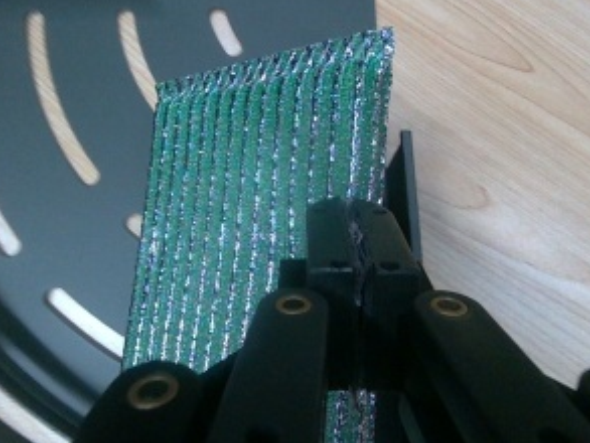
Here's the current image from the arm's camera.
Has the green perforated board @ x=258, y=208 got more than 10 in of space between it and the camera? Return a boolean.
False

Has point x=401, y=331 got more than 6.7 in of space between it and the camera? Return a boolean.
False

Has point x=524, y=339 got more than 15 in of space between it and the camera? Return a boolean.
False

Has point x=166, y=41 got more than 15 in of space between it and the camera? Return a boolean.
False

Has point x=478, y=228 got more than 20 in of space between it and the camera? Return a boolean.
False

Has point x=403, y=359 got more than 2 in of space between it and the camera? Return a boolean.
True

